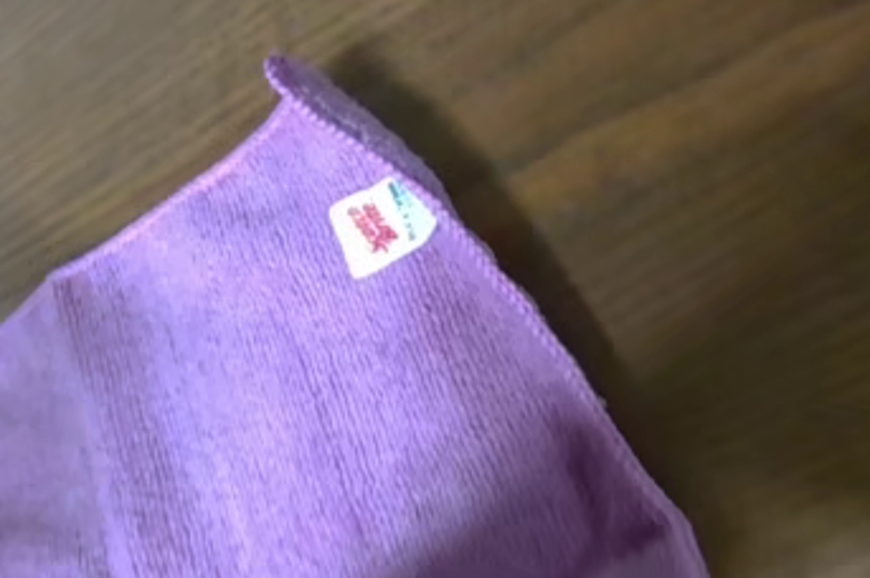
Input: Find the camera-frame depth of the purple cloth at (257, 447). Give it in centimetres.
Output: About 21.6 centimetres
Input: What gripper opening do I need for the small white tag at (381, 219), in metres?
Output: About 0.024 metres
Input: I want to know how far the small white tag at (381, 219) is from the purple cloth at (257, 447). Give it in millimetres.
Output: About 68 millimetres
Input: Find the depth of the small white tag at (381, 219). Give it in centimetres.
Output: About 20.9 centimetres
